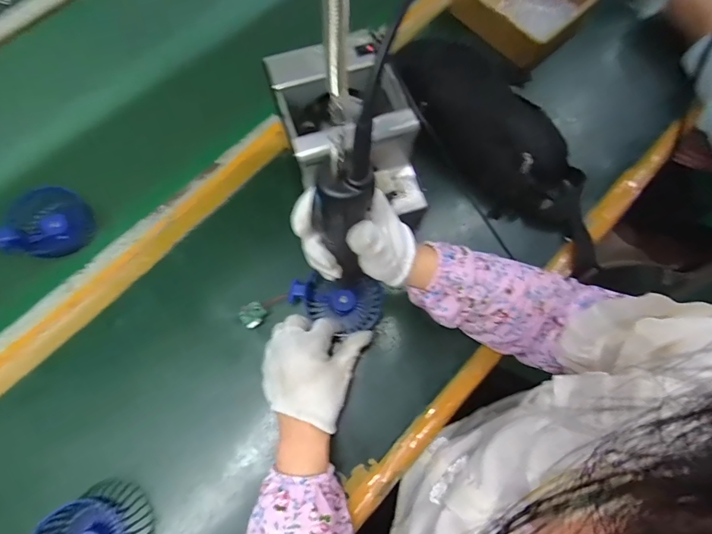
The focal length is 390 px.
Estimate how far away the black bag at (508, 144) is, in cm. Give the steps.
Edges: (420, 39), (599, 270)
Actual size ≈ 37.1 cm
Apparent size = √((599 − 420)² + (270 − 39)²) = 292 px
Distance from the camera = focal length × actual size / apparent size = 390 × 37.1 / 292 = 49.6 cm
